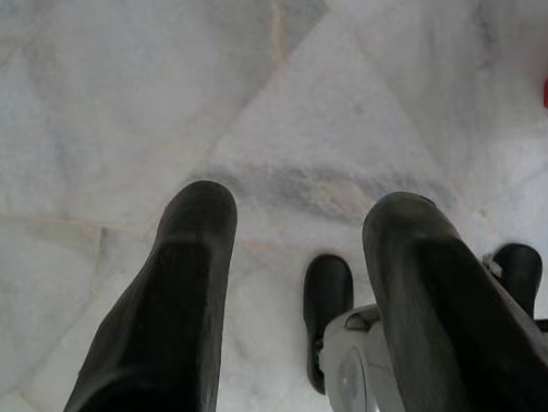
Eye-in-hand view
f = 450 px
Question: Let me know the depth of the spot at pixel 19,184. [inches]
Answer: roughly 27 inches

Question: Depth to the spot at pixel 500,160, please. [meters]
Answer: roughly 0.65 meters

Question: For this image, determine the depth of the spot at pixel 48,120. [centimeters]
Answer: roughly 69 centimeters

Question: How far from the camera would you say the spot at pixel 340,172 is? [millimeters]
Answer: roughly 657 millimeters

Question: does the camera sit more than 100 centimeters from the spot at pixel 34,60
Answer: no

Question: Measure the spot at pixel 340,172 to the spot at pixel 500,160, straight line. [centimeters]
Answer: roughly 24 centimeters

